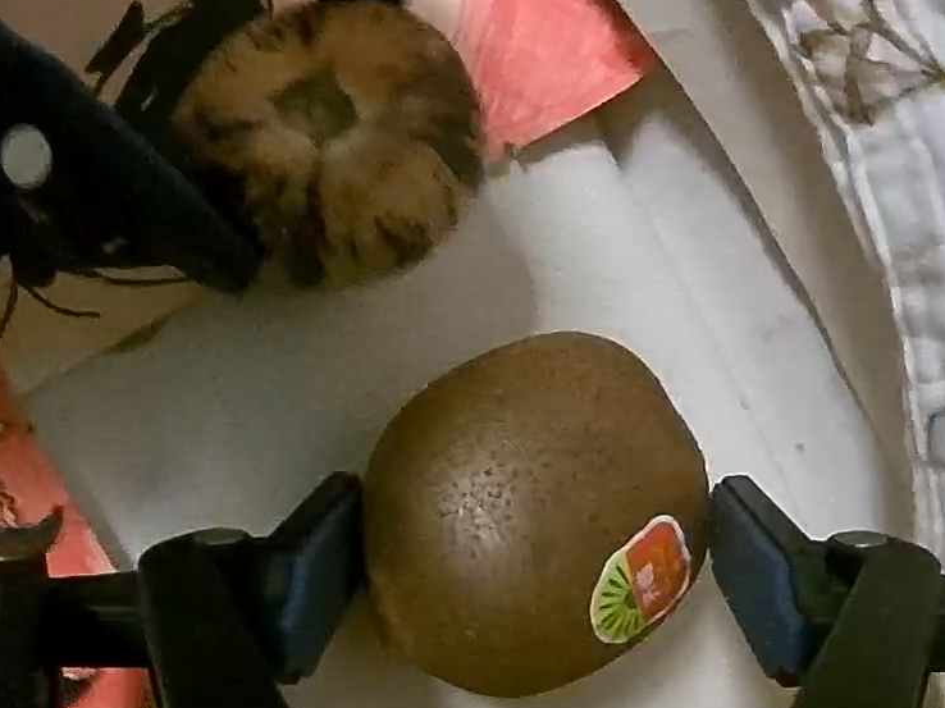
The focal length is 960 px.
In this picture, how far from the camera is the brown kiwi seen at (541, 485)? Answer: Around 0.138m.
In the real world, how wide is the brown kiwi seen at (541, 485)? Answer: Maybe 0.056m.
